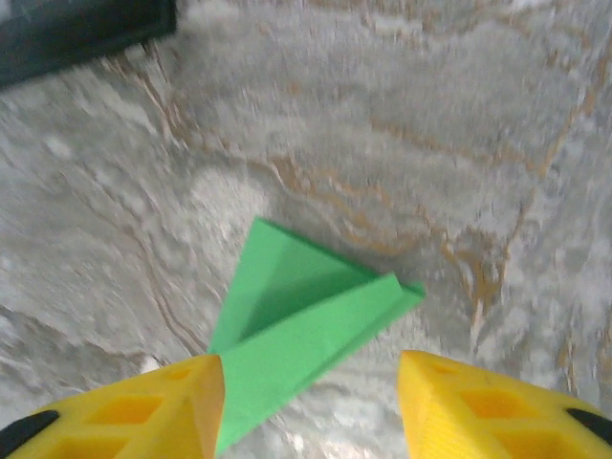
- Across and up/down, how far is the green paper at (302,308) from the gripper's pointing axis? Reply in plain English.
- The in-plane displacement from the gripper axis to the green paper at (302,308) amounts to 0.3 cm to the left and 4.2 cm down.
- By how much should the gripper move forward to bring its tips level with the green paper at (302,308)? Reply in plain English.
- In the pointing direction, the distance still to close between the jaws and the green paper at (302,308) is 8.1 cm.
